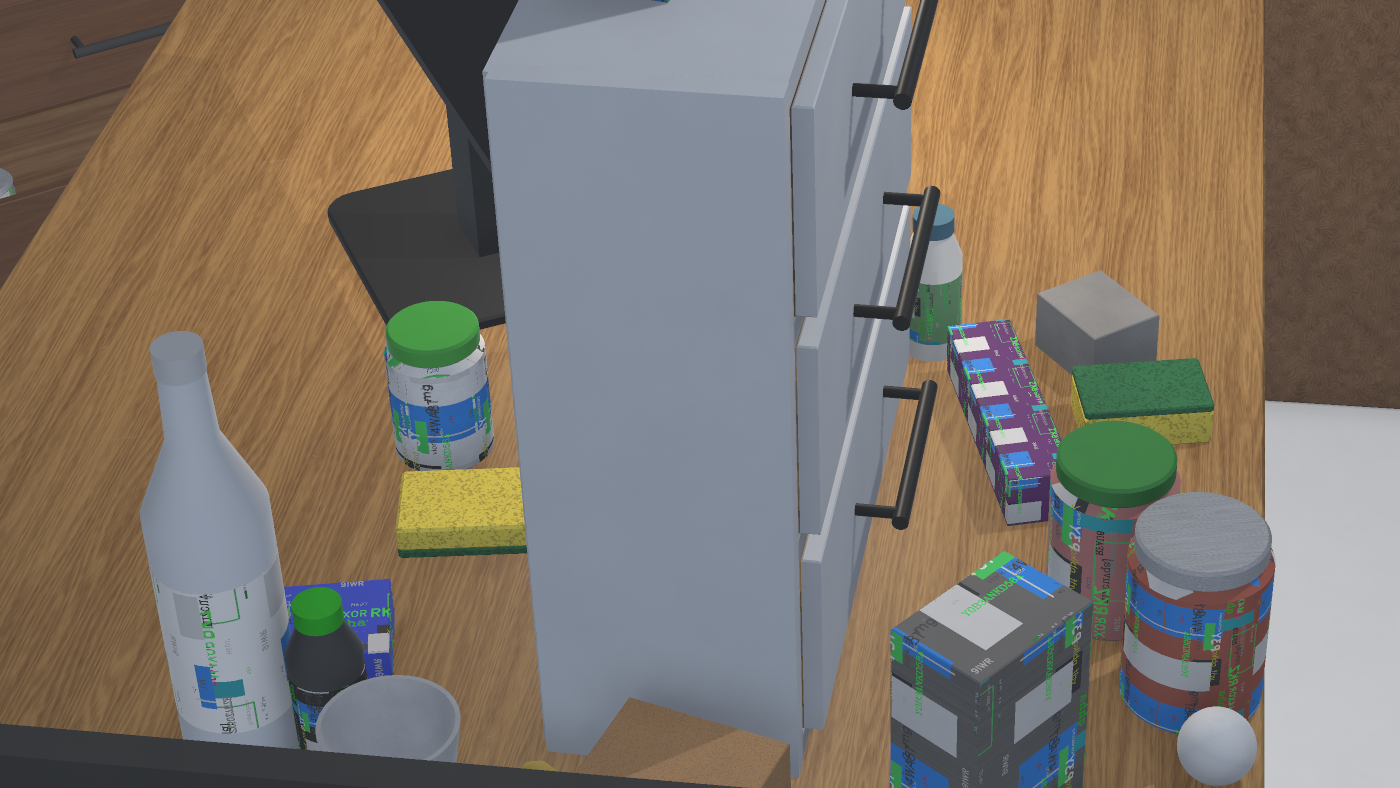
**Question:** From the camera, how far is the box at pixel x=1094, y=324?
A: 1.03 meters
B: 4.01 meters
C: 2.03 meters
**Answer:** C

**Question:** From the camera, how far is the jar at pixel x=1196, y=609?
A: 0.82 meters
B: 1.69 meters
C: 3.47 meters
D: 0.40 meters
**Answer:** B

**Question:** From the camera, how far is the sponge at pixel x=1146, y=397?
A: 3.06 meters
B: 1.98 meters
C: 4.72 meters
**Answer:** B

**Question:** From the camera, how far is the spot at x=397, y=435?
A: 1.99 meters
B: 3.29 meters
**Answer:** A

